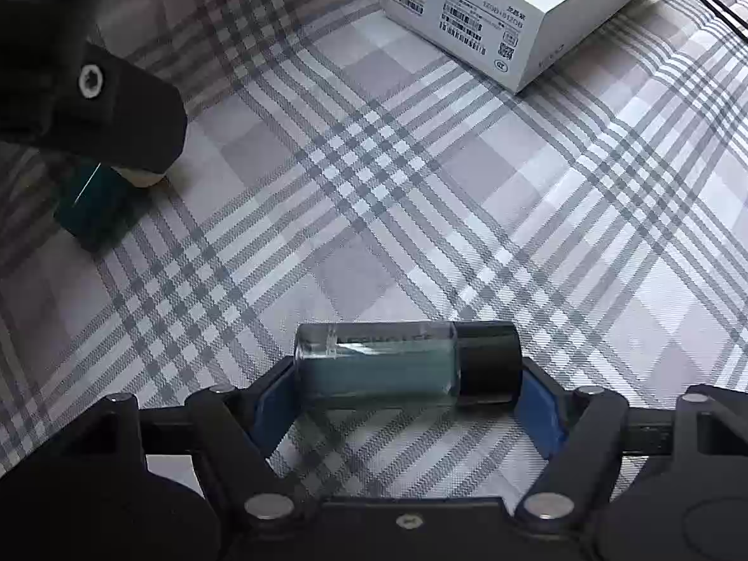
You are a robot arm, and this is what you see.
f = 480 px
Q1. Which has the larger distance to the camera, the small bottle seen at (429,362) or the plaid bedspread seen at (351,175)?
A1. the plaid bedspread

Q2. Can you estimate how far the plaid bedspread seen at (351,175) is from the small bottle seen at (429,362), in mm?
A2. ~95 mm

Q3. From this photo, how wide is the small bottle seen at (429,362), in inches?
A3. ~0.9 in

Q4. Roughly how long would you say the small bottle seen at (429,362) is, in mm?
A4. ~60 mm

